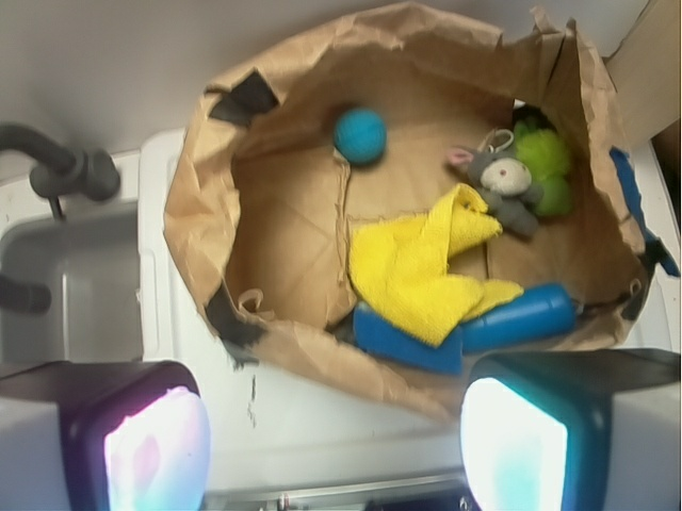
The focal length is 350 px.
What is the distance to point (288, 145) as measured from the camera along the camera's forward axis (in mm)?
286

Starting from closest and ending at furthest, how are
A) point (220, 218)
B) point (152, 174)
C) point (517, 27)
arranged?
point (220, 218) < point (517, 27) < point (152, 174)

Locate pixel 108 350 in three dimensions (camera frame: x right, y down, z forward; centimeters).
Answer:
(-22.1, 9.2, 34.8)

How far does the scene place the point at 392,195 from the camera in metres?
0.274

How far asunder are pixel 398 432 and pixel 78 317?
336 mm

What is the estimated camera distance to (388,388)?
136 millimetres

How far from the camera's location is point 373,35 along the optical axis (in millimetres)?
203

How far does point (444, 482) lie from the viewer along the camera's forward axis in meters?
0.238

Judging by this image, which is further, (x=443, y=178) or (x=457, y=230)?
(x=443, y=178)

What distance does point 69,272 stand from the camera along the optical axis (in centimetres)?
36.2

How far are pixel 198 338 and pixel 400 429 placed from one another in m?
0.164

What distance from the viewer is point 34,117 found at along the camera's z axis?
0.861 ft

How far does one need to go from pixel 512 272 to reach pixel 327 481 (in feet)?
0.663

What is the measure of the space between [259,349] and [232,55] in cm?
20.5

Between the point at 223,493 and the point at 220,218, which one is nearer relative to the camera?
the point at 220,218

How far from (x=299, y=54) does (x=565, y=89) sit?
160mm

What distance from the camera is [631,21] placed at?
0.742ft

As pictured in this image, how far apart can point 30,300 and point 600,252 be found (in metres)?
0.377

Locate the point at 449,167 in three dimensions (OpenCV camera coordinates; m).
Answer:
(0.099, -0.074, 0.275)

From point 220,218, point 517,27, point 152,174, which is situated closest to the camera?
point 220,218

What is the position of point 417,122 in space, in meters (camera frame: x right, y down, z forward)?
(0.075, -0.112, 0.282)

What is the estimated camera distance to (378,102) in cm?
27.1
